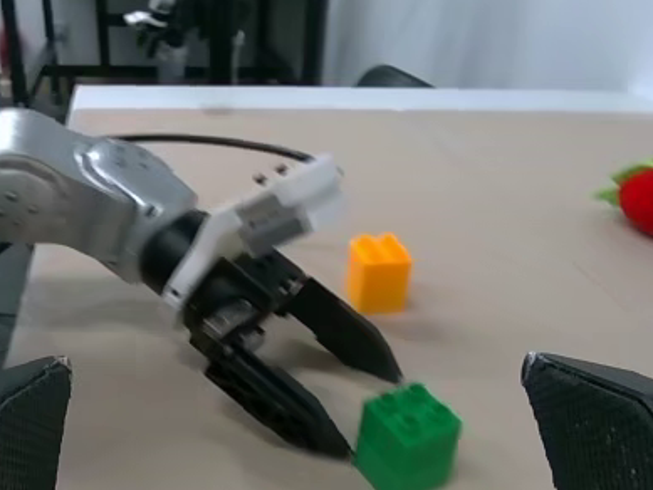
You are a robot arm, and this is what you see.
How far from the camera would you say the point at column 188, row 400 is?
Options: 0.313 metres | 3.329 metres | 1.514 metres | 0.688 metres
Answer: 0.313 metres
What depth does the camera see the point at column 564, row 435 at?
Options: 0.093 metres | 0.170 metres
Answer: 0.093 metres
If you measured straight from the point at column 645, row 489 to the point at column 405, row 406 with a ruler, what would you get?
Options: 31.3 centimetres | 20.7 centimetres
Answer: 20.7 centimetres
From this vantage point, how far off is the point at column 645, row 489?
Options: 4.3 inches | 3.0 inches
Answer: 3.0 inches
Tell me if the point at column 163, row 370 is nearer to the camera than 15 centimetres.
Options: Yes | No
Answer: No
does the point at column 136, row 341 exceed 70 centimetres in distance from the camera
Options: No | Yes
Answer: No
